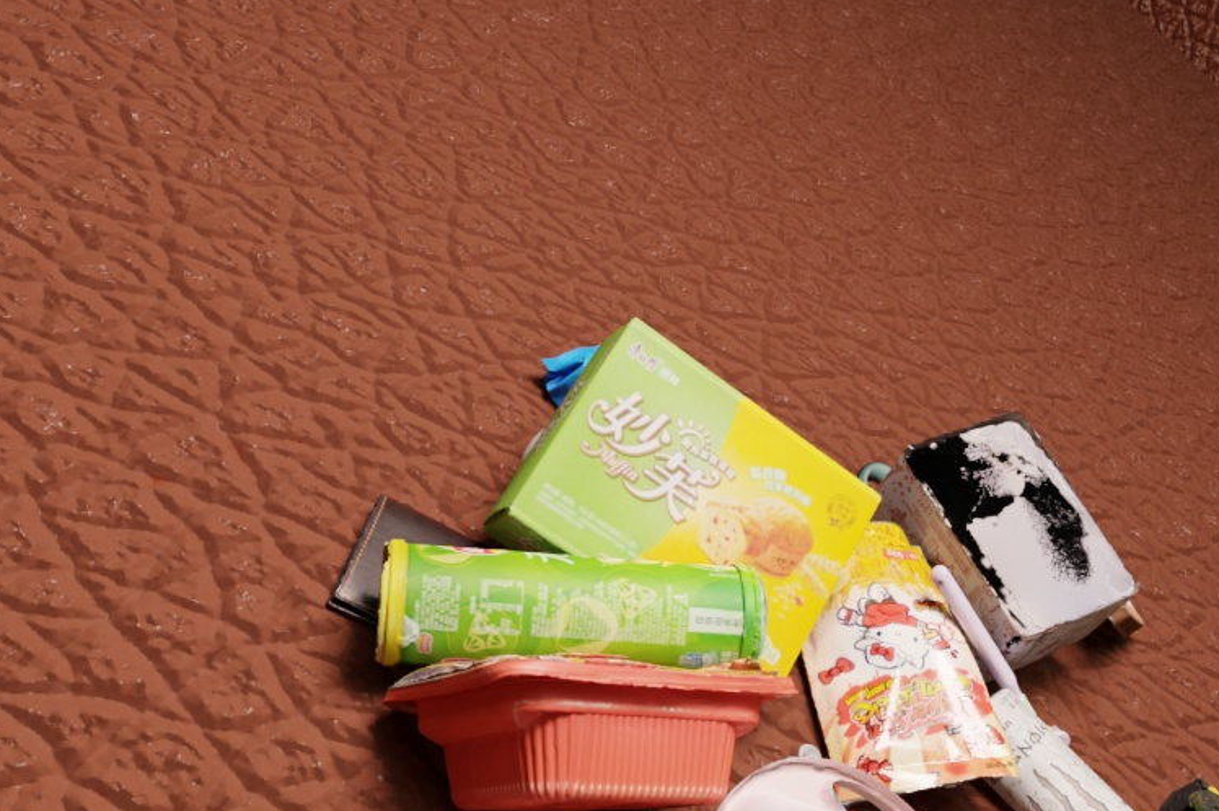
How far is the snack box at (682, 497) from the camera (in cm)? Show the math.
Edge pixels: (551, 417), (839, 584)
Physical span across the view ≈ 21.4 cm
Span in the image = √((839 - 551)² + (584 - 417)²) = 333 px
Focal length ≈ 1500 px
Depth = focal length · physical span / span in the image = 1500 · 21.4 / 333 = 96.4 cm
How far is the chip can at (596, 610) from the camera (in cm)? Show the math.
Edge pixels: (379, 601), (764, 605)
Physical span across the view ≈ 22.1 cm
Span in the image = √((764 - 379)² + (605 - 601)²) = 385 px
Depth = focal length · physical span / span in the image = 1500 · 22.1 / 385 = 86.1 cm
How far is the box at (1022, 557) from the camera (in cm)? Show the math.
Edge pixels: (928, 439), (1070, 644)
Physical span across the view ≈ 19.8 cm
Span in the image = √((1070 - 928)² + (644 - 439)²) = 249 px
Depth = focal length · physical span / span in the image = 1500 · 19.8 / 249 = 119.3 cm
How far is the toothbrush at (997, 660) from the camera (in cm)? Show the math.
Edge pixels: (936, 566), (1064, 743)
Physical span across the view ≈ 15.5 cm
Span in the image = √((1064 - 936)² + (743 - 566)²) = 218 px
Depth = focal length · physical span / span in the image = 1500 · 15.5 / 218 = 106.7 cm
